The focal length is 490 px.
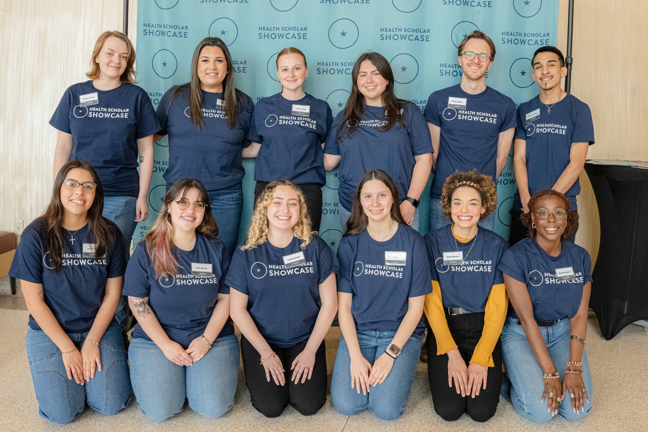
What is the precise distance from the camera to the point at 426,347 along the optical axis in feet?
8.58

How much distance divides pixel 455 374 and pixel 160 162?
7.54 feet

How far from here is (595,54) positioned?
3.45m

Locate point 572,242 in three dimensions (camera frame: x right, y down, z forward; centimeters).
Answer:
(128, 14, 251)

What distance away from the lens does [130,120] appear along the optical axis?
8.86 ft

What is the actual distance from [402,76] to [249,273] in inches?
69.8

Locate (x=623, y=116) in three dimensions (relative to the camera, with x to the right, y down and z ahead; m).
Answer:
(2.17, -0.72, 3.52)

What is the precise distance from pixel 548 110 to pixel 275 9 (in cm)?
183

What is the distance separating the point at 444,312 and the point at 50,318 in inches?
68.5

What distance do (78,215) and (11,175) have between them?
2099 mm

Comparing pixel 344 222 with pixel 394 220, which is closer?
pixel 394 220

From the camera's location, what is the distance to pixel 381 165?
2.70 m

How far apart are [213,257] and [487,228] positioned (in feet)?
5.26

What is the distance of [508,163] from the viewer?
3203 mm

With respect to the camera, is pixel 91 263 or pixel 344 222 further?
pixel 344 222

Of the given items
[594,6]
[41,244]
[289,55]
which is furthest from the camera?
[594,6]

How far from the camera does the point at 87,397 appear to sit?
2.10 meters

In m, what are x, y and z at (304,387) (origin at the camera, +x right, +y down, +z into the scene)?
(-0.08, 0.75, 2.14)

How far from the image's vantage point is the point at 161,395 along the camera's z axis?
6.71 ft

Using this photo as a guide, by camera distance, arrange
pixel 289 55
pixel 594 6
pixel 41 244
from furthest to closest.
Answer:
pixel 594 6 > pixel 289 55 > pixel 41 244

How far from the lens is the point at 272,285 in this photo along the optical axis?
2189 millimetres

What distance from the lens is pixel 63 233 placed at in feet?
7.04

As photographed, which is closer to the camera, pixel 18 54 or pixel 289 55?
pixel 289 55
